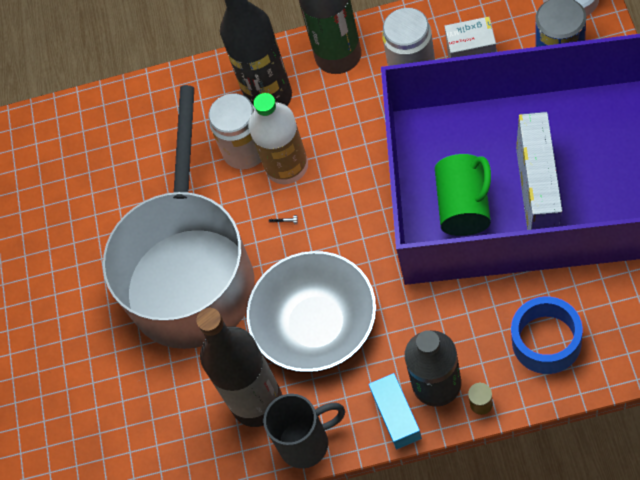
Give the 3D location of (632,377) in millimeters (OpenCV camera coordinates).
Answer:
(426, 188, 1803)

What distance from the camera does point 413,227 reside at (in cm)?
195.2

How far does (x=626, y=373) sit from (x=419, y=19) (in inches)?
23.21

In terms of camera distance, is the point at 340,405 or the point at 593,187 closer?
the point at 340,405

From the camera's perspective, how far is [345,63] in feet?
6.80

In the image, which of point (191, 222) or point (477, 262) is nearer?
point (477, 262)

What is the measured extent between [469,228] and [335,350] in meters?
0.26

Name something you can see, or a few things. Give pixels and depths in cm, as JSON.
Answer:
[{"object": "mug", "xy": [295, 424], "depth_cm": 184.3}, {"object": "block", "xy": [395, 411], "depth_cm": 179.5}]

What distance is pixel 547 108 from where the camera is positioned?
79.00 inches

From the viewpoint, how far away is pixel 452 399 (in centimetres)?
182.3

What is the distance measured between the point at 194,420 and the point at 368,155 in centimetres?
48.4

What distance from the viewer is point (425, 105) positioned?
2.03 m

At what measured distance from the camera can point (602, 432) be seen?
2660 mm

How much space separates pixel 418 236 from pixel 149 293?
0.41 m

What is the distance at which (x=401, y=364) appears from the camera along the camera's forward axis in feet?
6.11

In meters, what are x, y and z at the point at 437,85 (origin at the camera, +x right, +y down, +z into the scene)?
(0.177, -0.232, 1.986)

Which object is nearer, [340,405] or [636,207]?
[340,405]

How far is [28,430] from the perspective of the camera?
1.91 m
